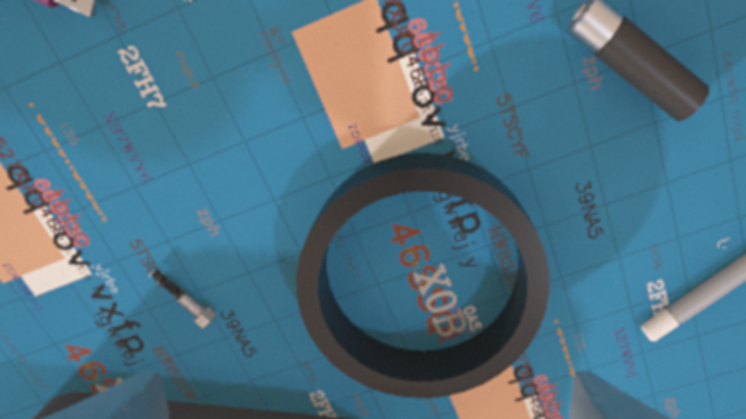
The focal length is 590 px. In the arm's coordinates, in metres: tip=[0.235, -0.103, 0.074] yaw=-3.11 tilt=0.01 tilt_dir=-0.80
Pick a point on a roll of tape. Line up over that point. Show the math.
Roll of tape: pixel (423, 364)
Going straight down, the gripper lands at: (389, 233)
Error right in the picture ≈ 0.014 m
Error up in the picture ≈ -0.052 m
Picture right, in the arm's axes = (cos(yaw), sin(yaw)) = (cos(-3.11), sin(-3.11)) = (-1.000, -0.032)
Picture up, in the arm's axes = (-sin(yaw), cos(yaw)) = (0.032, -1.000)
Move = error right × picture right + error up × picture up = 0.014 × (-1.000, -0.032) + (-0.052) × (0.032, -1.000) = (-0.016, 0.052) m
Target = tip + move = (0.235, -0.103) + (-0.016, 0.052) = (0.219, -0.051) m
Distance to move = √((-0.016)² + 0.052²) = 0.054 m
Lined up before the move (within 0.02 m)? 0.054 ≥ 0.02, so no
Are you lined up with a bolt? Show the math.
Bolt: pixel (185, 300)
Going straight down, the gripper lands at: (389, 233)
Error right in the picture ≈ -0.081 m
Error up in the picture ≈ -0.026 m
Picture right, in the arm's axes = (cos(yaw), sin(yaw)) = (cos(-3.11), sin(-3.11)) = (-1.000, -0.032)
Picture up, in the arm's axes = (-sin(yaw), cos(yaw)) = (0.032, -1.000)
Move = error right × picture right + error up × picture up = -0.081 × (-1.000, -0.032) + (-0.026) × (0.032, -1.000) = (0.080, 0.029) m
Target = tip + move = (0.235, -0.103) + (0.080, 0.029) = (0.315, -0.074) m
Distance to move = √(0.080² + 0.029²) = 0.085 m
Lined up (within 0.02 m)? 0.085 ≥ 0.02, so no
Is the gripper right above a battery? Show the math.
Battery: pixel (636, 57)
Going straight down, the gripper lands at: (389, 233)
Error right in the picture ≈ 0.081 m
Error up in the picture ≈ 0.064 m
Picture right, in the arm's axes = (cos(yaw), sin(yaw)) = (cos(-3.11), sin(-3.11)) = (-1.000, -0.032)
Picture up, in the arm's axes = (-sin(yaw), cos(yaw)) = (0.032, -1.000)
Move = error right × picture right + error up × picture up = 0.081 × (-1.000, -0.032) + 0.064 × (0.032, -1.000) = (-0.079, -0.067) m
Target = tip + move = (0.235, -0.103) + (-0.079, -0.067) = (0.156, -0.170) m
Distance to move = √((-0.079)² + (-0.067)²) = 0.104 m
Lined up (within 0.02 m)? 0.104 ≥ 0.02, so no
